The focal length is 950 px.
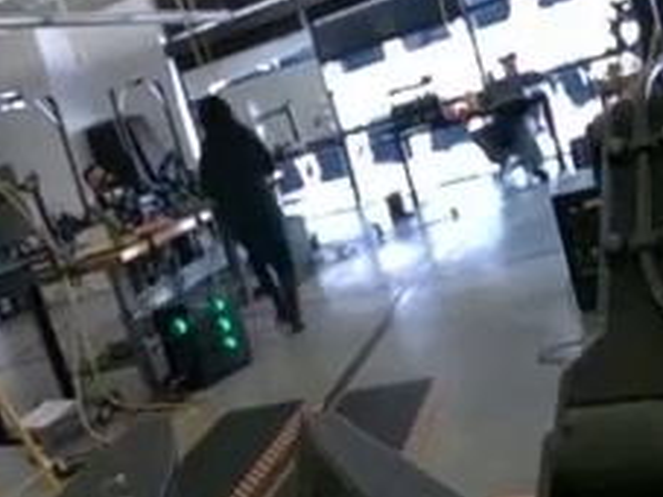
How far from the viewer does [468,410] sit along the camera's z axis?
11.355 feet

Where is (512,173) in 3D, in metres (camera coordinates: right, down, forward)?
(0.973, -0.406, 5.634)

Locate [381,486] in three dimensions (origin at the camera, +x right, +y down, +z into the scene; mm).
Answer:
(4, 21, 85)

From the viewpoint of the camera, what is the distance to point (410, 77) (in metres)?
5.657

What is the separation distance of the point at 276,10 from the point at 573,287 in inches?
93.70

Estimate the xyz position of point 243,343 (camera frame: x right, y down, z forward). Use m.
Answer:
(-0.457, 0.484, 4.803)

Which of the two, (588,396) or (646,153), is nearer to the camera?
(588,396)

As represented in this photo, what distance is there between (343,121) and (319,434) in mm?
5550

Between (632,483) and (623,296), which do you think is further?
(623,296)

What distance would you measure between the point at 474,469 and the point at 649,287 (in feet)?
8.755

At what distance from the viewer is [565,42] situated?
5663 mm

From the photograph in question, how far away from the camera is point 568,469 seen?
0.374 m

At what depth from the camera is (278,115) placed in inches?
221.49

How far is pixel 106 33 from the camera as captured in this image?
567.3 centimetres

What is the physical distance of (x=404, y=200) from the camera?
18.487 ft

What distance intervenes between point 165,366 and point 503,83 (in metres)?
2.506

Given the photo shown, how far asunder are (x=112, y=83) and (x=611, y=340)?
5573 mm

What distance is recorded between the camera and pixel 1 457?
430.1cm

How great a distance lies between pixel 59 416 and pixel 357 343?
1462mm

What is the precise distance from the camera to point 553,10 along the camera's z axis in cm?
564.9
